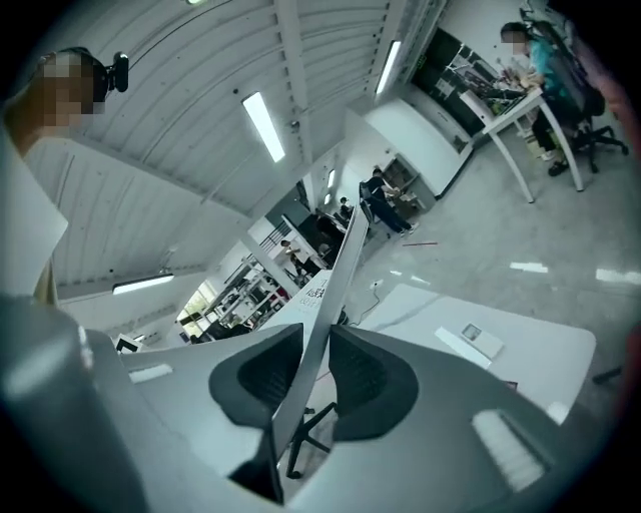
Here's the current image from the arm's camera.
**Does the surface at [411, 121] lie farther from the camera than the surface at [271, 142]? (Y/N)**
Y

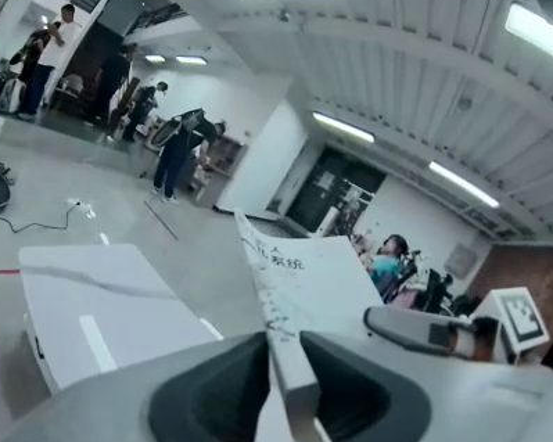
**Does the surface at [169, 76] lie farther from the camera than the surface at [322, 57]? (Y/N)**
Y

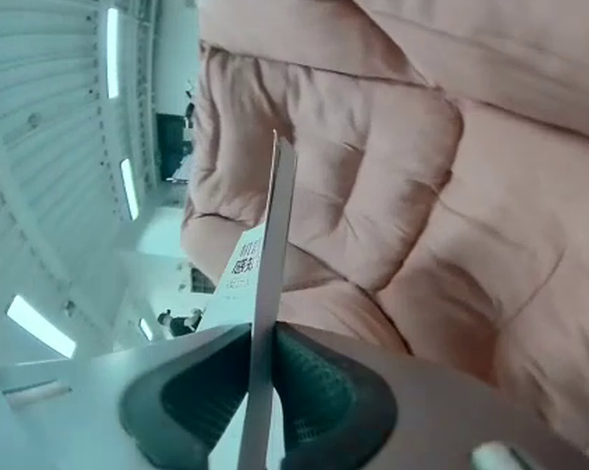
**Does the surface at [84, 186] lie farther from the camera than the surface at [94, 253]? (Y/N)**
N

